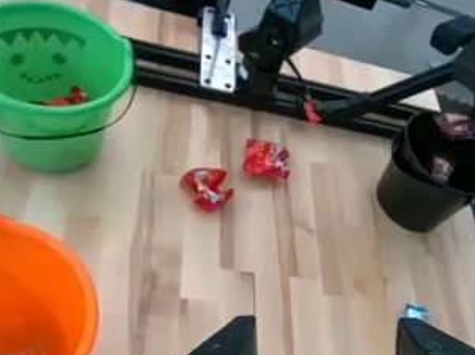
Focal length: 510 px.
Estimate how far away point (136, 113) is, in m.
0.684
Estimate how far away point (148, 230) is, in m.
0.598
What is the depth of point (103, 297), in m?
0.538
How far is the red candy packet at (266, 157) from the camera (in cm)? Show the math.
Real span ~ 5.9 cm
Endpoints: (245, 155), (288, 161)
Apparent span = sqrt((288 - 245)**2 + (161 - 155)**2) = 43 px
Distance = focal length * real span / apparent span = 510 * 5.9 / 43 = 70.0 cm
